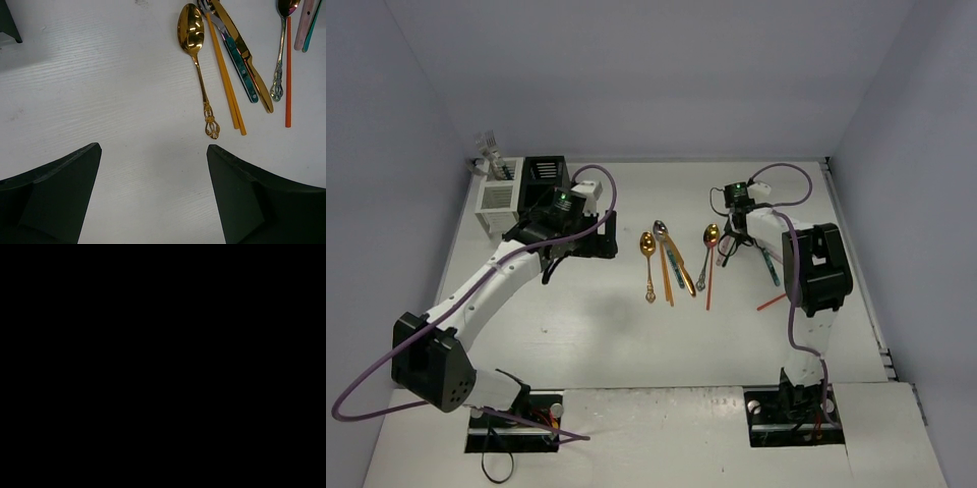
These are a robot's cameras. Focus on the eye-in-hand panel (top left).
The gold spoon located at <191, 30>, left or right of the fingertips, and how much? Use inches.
right: 1.8 in
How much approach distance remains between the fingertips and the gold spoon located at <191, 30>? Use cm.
19.0 cm
